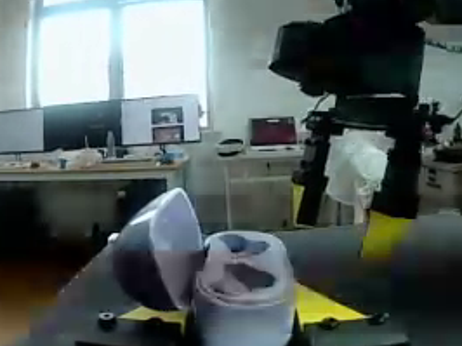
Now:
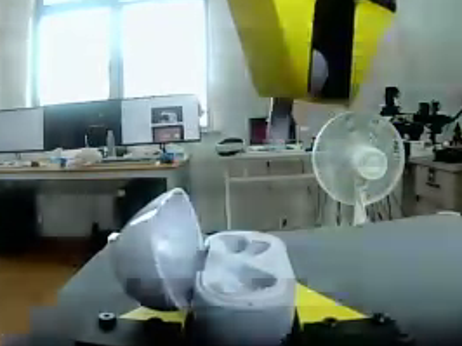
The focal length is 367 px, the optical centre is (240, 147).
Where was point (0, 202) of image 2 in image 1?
[0, 203]
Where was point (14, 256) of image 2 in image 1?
[14, 257]
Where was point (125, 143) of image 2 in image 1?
[126, 144]
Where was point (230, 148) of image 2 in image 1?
[230, 149]
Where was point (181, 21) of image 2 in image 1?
[181, 22]
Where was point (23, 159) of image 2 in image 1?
[23, 160]
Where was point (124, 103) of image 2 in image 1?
[124, 104]
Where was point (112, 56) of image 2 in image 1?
[111, 57]
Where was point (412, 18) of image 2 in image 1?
hidden
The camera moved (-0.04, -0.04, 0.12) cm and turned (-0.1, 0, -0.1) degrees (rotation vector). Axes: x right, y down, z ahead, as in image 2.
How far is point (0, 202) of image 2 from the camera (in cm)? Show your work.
In image 1: (0, 203)
Lens distortion: too large to triangulate
Estimated depth ≈ 250.6 cm
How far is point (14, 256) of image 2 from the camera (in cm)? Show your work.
In image 1: (14, 257)
Lens distortion: too large to triangulate
Estimated depth ≈ 240.8 cm
